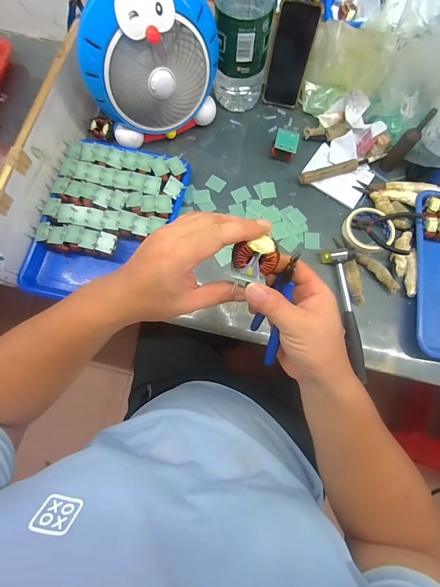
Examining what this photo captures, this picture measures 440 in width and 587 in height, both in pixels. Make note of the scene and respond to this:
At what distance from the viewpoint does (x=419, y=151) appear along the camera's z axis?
0.565m

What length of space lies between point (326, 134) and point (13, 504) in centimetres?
75.5

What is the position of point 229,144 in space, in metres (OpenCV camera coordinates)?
(0.020, -0.330, 0.625)

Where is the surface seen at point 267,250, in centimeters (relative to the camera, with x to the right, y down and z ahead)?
(4.2, -3.8, 24.9)

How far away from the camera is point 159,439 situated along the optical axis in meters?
0.346

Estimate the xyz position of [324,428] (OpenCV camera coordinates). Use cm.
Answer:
(11.4, 14.7, 30.8)

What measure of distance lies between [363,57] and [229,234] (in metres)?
0.564

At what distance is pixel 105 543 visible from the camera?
0.655 ft

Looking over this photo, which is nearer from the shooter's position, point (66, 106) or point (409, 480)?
point (409, 480)

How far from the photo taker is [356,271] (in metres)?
0.531

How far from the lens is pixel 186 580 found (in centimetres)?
19.1

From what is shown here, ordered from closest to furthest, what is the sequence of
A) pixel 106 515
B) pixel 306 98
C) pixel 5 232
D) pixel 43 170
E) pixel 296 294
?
pixel 106 515, pixel 296 294, pixel 5 232, pixel 43 170, pixel 306 98

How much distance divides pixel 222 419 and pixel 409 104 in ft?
2.024

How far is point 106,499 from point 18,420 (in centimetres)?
16.9

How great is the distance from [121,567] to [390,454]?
10.74 inches

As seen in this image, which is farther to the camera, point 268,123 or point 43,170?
point 268,123

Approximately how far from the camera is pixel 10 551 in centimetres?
18.6

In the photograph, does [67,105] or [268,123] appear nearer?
[67,105]

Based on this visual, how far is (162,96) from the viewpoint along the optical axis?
508 millimetres

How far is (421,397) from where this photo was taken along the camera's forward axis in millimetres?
1096

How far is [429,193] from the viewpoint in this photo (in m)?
0.556

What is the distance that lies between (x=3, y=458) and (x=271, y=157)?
2.143 feet

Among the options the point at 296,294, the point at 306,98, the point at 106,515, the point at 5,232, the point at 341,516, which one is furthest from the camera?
the point at 306,98
